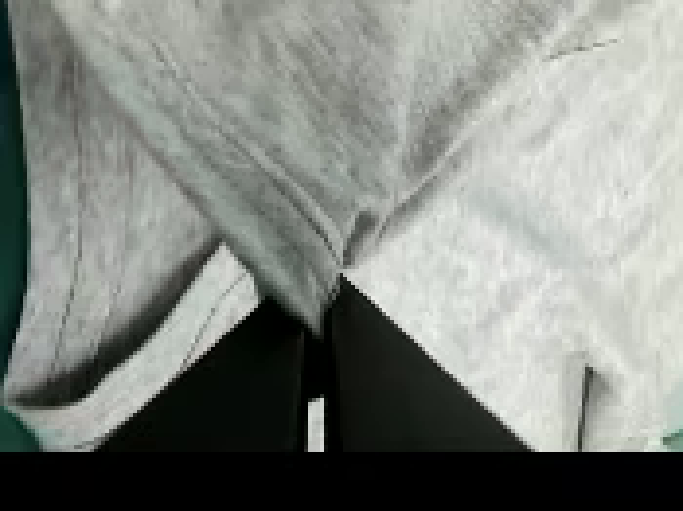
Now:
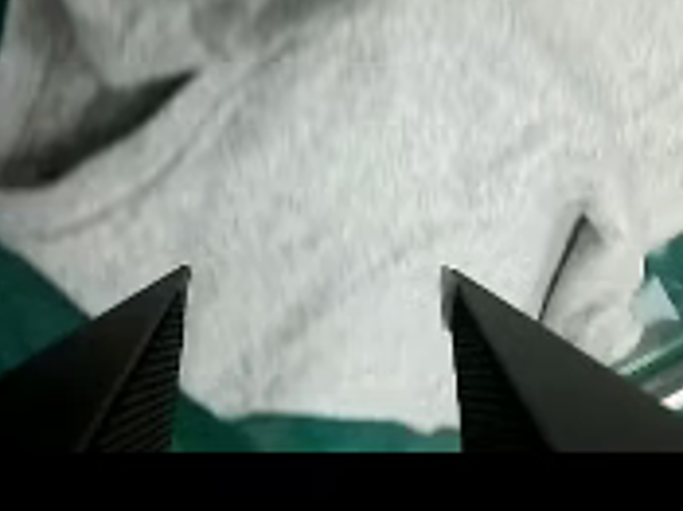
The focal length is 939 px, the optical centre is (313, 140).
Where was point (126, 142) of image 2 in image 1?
[147, 354]
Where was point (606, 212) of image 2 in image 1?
[613, 362]
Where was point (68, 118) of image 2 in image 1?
[96, 341]
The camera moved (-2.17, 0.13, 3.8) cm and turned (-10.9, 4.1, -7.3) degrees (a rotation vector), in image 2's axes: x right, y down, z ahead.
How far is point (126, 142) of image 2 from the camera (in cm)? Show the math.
In image 1: (147, 354)
Lens distortion: small
With the camera's turn undone = (147, 354) rotated by (10.9, -4.1, 7.3) degrees = (67, 147)
Shift in x = 67 - 126 = -59 px
Pixels from centre = 67 - 313 = -246 px
Depth = (focal length * move right - pixels from centre * move ahead) / shift = (939 * (-2.17) - (-246) * 3.8) / (-59) = (-2037.63 - (-934.8)) / (-59) = -1102.83 / (-59) = 18.7 cm
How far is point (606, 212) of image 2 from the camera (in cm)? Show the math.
In image 1: (613, 362)
Lens distortion: small
With the camera's turn undone = (613, 362) rotated by (10.9, -4.1, 7.3) degrees = (515, 208)
Shift in x = 515 - 606 = -91 px
Pixels from centre = 515 - 313 = 202 px
Depth = (focal length * move right - pixels from centre * move ahead) / shift = (939 * (-2.17) - 202 * 3.8) / (-91) = (-2037.63 - 767.6) / (-91) = -2805.23 / (-91) = 30.8 cm
